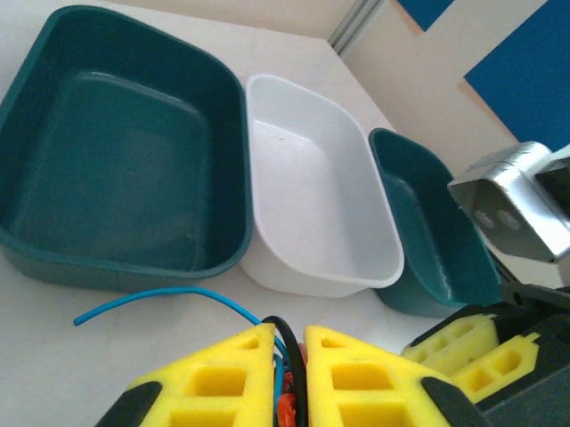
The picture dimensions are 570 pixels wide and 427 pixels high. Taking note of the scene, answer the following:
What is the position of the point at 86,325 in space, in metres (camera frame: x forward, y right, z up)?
(0.226, -0.129, -0.073)

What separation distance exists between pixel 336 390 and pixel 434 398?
1.6cm

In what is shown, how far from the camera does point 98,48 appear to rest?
31.6 centimetres

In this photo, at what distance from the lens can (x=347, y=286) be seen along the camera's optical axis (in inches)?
11.69

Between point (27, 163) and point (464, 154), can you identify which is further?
point (464, 154)

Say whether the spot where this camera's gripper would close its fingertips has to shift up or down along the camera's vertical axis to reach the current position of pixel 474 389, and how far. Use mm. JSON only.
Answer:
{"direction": "down", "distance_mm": 26}

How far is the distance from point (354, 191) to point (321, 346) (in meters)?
0.35

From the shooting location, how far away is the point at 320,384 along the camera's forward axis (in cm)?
6.2

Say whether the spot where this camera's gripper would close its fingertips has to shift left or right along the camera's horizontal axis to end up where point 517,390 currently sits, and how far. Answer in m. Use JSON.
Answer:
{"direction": "right", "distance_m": 0.068}

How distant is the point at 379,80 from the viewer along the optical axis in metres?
0.71

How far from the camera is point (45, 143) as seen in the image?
0.891 feet

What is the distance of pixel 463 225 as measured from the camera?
46.7 centimetres

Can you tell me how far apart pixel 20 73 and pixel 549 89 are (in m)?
0.66

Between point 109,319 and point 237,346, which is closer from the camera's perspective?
point 237,346

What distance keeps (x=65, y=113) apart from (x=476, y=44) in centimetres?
62.1

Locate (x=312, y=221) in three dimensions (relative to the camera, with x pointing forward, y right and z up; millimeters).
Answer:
(390, 30, -10)

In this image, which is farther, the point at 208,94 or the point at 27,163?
the point at 208,94

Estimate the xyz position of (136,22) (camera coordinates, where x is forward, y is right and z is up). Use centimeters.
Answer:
(31.2, -13.4, 17.1)

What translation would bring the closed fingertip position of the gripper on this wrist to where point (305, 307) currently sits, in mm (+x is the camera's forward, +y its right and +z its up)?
(231, 17, -53)

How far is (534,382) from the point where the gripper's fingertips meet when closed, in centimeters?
7.5

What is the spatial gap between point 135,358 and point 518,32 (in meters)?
0.68

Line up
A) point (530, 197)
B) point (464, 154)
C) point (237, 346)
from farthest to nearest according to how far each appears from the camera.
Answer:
1. point (464, 154)
2. point (530, 197)
3. point (237, 346)

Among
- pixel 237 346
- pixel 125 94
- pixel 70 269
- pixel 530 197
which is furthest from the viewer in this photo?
pixel 125 94

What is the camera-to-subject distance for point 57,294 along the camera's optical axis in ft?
0.74

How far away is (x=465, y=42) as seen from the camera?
1.955 feet

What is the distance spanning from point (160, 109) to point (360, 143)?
0.23m

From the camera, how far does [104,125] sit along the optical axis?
1.022ft
